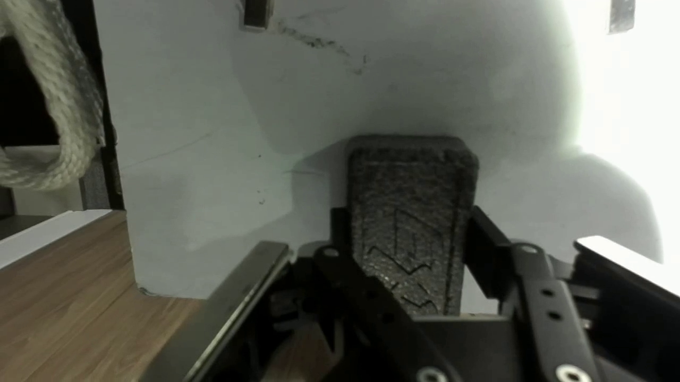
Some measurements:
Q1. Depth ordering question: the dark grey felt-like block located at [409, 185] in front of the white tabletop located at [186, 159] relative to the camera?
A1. Yes.

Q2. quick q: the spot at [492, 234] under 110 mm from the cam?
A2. No.

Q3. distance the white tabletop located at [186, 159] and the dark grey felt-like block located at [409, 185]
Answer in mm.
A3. 105 mm.

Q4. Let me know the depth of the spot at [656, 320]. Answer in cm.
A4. 9.7 cm.

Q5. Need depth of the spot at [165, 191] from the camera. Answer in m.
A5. 0.188 m.

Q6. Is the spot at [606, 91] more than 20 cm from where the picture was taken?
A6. No.

